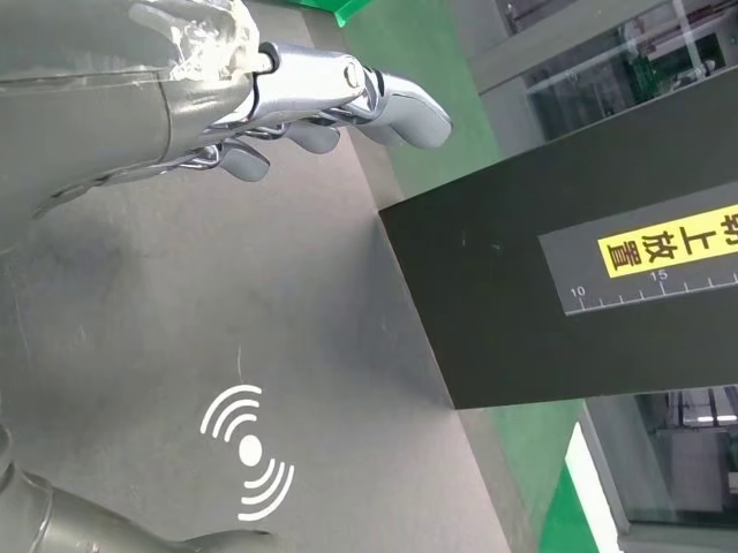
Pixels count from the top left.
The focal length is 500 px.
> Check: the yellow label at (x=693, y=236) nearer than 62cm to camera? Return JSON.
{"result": true}
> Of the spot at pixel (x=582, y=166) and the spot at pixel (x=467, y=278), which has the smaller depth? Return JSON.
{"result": "spot at pixel (x=582, y=166)"}
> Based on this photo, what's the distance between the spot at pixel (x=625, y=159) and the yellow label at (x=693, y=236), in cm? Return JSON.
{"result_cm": 4.9}
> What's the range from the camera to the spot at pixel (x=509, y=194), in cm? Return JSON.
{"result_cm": 29.2}
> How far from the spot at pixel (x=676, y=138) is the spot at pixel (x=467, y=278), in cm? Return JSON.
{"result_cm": 12.9}
